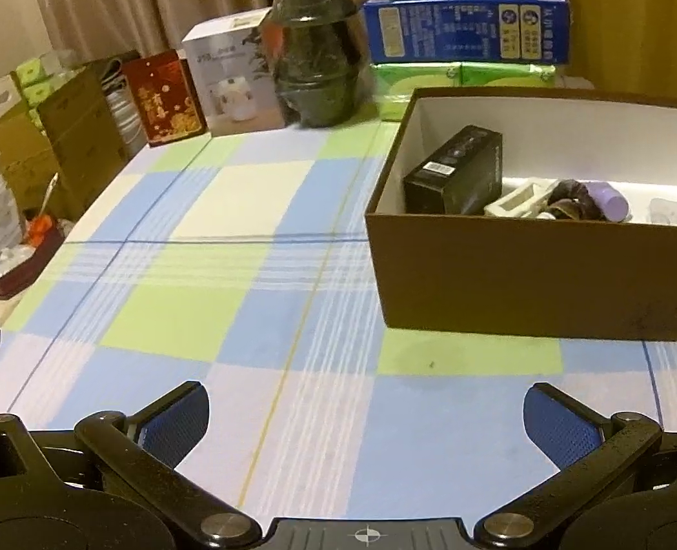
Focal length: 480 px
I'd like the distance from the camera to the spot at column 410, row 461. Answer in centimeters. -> 30.9 centimeters
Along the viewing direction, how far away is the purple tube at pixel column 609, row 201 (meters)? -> 0.403 meters
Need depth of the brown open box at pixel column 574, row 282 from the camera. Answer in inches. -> 12.4 inches
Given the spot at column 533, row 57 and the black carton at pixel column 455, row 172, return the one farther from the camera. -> The spot at column 533, row 57
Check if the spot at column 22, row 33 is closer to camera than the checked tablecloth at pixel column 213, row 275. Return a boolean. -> False
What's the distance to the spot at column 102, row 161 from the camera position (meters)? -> 1.391 meters
